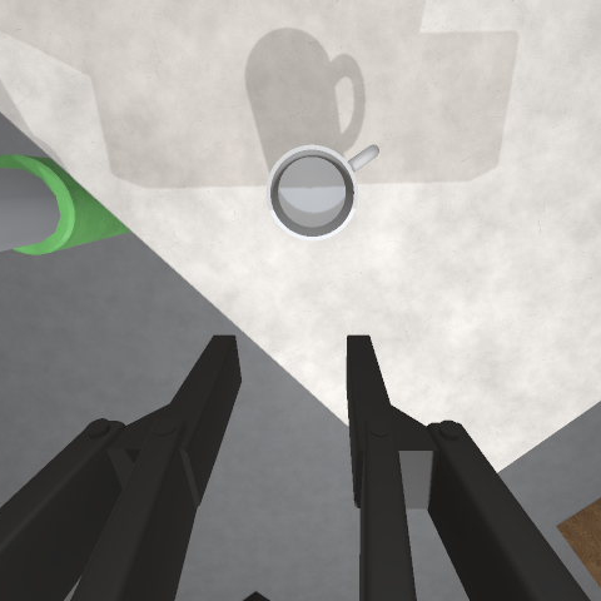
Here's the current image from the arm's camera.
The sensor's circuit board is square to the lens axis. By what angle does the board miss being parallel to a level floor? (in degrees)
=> 18
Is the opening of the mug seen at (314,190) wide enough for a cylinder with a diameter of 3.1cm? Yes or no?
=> Yes
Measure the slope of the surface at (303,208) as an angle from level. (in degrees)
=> 0
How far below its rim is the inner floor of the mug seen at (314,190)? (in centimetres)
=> 6.5
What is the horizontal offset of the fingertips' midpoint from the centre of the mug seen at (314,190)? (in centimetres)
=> 4.9
